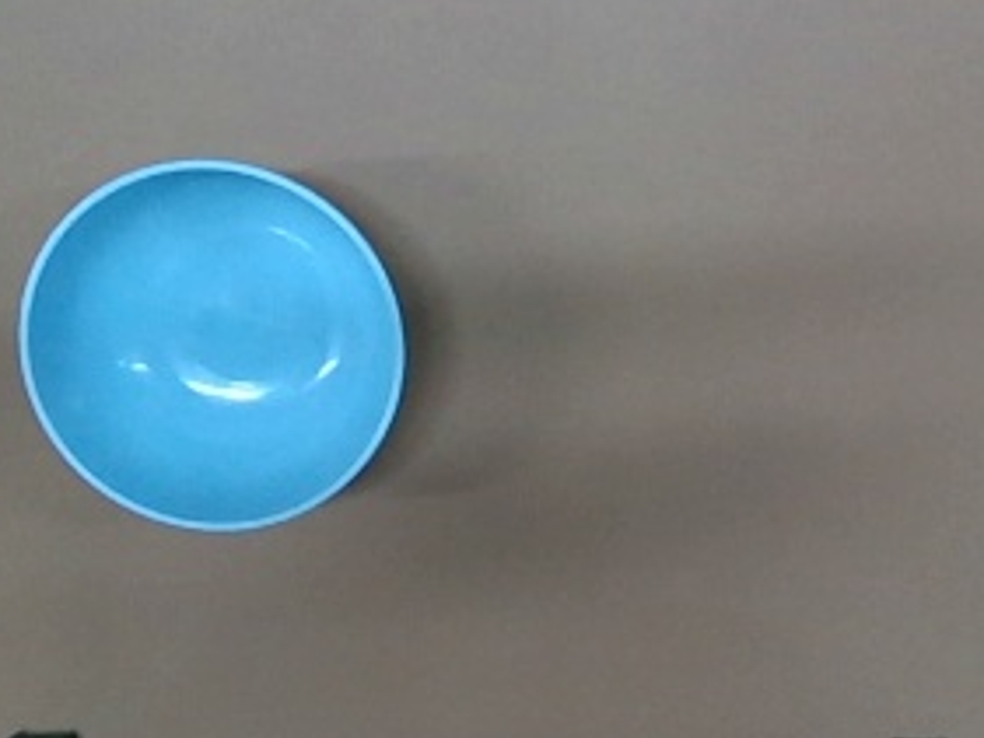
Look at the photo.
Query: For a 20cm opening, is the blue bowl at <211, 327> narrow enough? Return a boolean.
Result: True
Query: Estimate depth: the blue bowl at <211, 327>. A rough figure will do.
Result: 51cm
